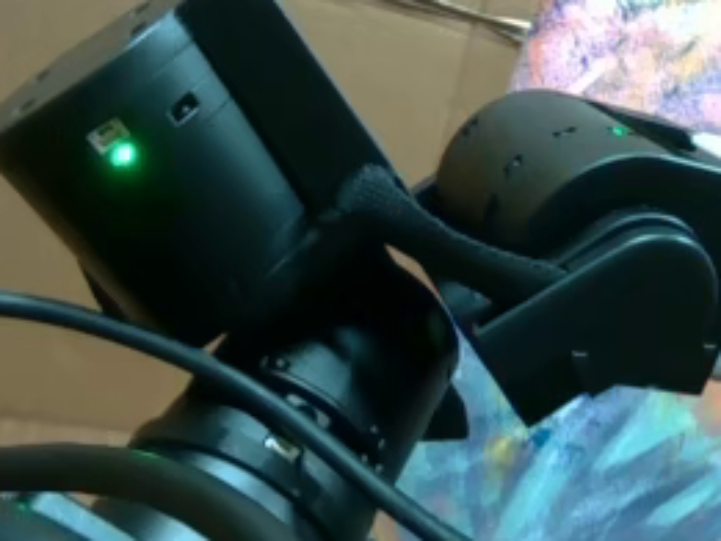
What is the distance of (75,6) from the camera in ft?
2.315

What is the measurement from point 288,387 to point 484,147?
8.0 centimetres

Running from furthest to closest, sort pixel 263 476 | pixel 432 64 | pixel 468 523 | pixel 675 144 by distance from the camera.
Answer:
pixel 468 523 → pixel 432 64 → pixel 675 144 → pixel 263 476

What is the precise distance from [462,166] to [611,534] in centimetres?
87.8

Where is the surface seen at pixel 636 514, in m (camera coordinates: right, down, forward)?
(0.321, 0.283, 0.995)

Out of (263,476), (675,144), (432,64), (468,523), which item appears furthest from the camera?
(468,523)

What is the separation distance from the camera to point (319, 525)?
0.186 meters

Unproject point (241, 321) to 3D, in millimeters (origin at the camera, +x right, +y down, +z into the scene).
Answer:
(-25, 12, 200)

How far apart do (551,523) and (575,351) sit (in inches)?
33.39

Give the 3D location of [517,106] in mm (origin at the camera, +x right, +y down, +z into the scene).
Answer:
(42, -43, 241)

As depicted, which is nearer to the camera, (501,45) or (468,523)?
(501,45)

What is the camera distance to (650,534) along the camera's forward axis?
39.69 inches

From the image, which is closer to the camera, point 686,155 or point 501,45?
point 686,155

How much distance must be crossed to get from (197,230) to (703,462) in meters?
0.922

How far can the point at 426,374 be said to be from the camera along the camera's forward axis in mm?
221

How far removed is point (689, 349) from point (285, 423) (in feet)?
0.314

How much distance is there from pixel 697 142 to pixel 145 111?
0.436 ft

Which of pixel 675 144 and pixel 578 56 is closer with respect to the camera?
pixel 675 144

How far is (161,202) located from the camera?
0.613 feet

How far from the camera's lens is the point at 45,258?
773 millimetres

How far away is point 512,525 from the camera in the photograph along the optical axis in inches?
38.52

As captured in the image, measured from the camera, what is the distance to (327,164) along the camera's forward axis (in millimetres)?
200

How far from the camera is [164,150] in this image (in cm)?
18.4
